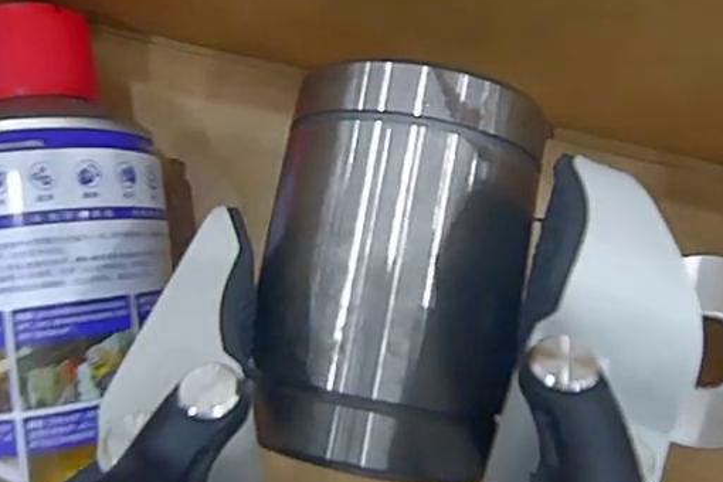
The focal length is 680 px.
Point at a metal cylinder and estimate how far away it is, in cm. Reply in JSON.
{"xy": [406, 187], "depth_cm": 10.2}
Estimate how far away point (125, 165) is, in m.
0.182
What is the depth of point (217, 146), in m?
0.227
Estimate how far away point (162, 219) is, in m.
0.193
